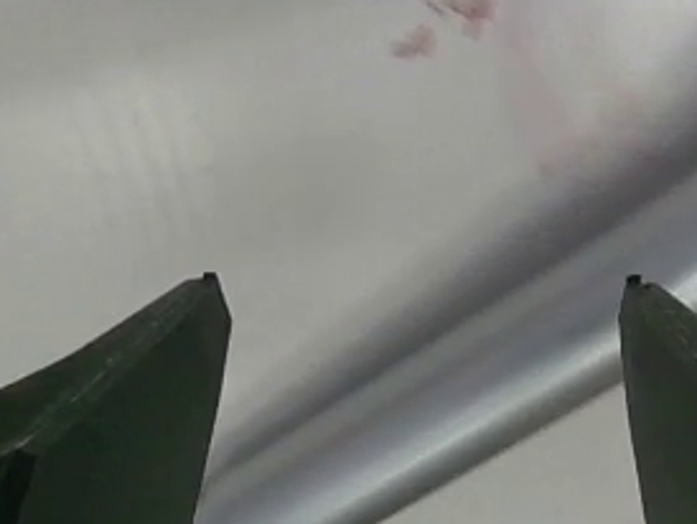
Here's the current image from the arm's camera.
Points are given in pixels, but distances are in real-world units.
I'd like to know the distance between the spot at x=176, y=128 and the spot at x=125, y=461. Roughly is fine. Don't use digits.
thirteen centimetres
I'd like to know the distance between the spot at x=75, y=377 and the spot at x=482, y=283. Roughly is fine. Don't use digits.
sixteen centimetres
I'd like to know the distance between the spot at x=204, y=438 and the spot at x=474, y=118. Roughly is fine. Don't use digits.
twelve centimetres
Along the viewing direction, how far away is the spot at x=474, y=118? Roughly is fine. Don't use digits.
twenty-three centimetres
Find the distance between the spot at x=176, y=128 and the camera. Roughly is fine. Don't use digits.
twenty-three centimetres
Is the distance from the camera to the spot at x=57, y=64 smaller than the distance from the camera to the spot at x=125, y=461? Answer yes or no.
no
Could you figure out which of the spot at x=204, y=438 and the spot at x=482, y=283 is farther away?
the spot at x=482, y=283
